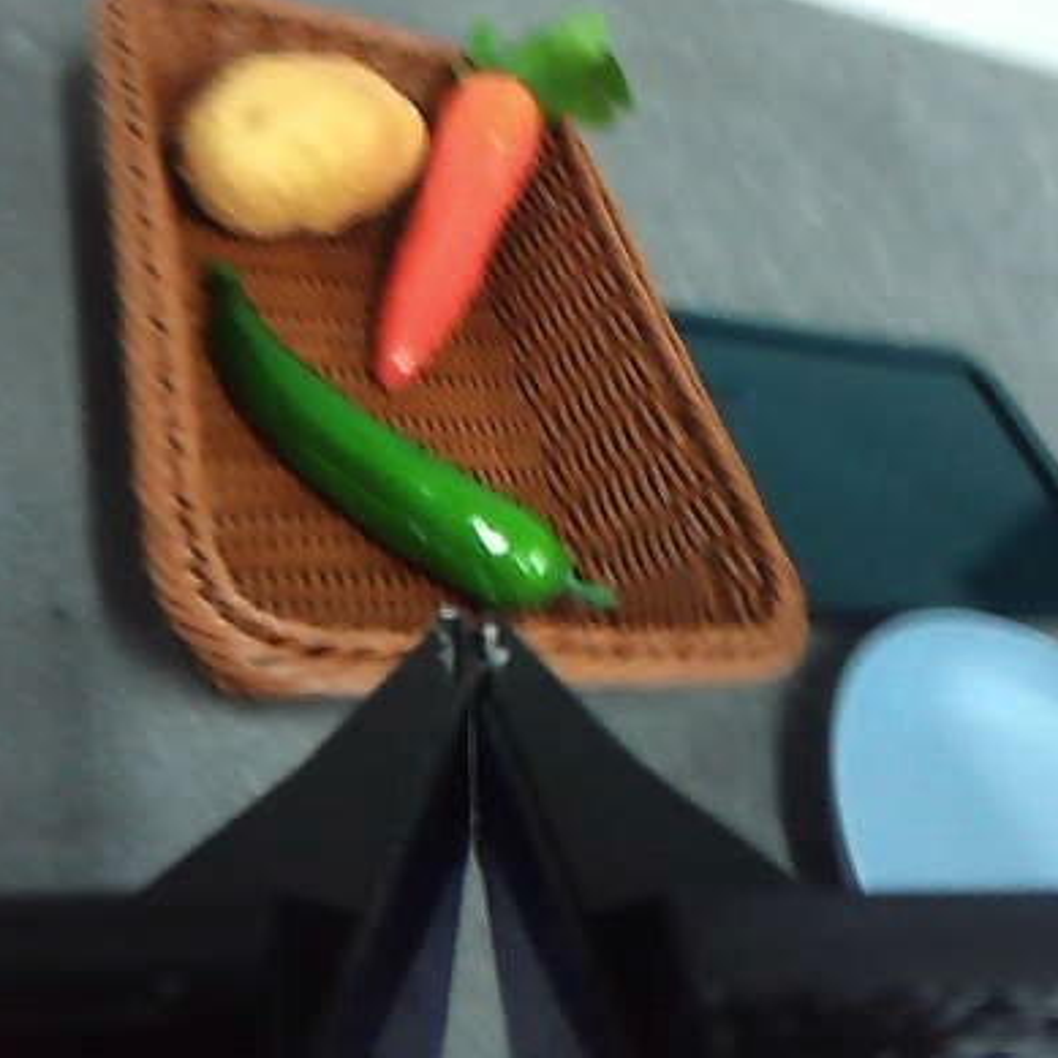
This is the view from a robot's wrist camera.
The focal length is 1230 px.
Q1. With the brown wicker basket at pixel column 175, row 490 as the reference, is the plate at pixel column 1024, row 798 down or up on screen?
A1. Down.

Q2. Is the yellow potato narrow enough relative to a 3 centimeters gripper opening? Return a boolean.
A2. False

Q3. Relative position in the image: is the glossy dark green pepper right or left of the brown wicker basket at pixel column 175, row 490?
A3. Right.

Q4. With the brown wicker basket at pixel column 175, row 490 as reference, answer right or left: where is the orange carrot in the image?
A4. Right.

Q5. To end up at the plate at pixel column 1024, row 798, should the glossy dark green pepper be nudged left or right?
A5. Right.

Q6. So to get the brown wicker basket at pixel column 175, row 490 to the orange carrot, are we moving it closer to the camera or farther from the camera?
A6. Farther.

